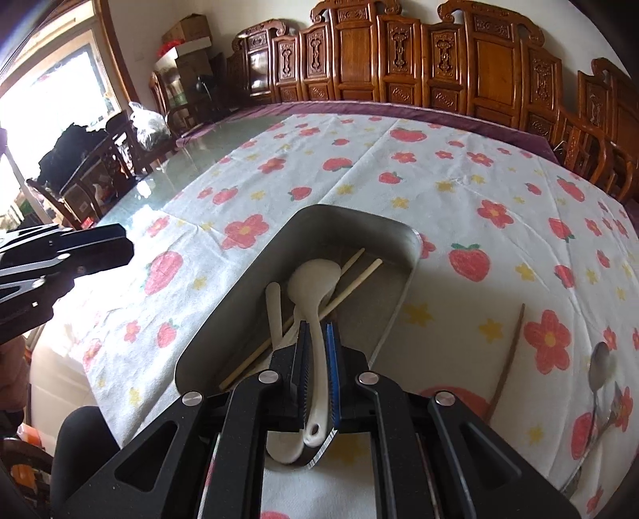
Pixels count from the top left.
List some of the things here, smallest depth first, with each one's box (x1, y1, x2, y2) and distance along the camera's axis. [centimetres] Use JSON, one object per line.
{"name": "wooden chopstick", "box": [483, 303, 525, 424], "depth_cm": 13.3}
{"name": "gray metal tray", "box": [175, 205, 421, 394], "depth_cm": 20.1}
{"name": "white plastic bag", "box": [129, 102, 171, 151], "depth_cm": 126.9}

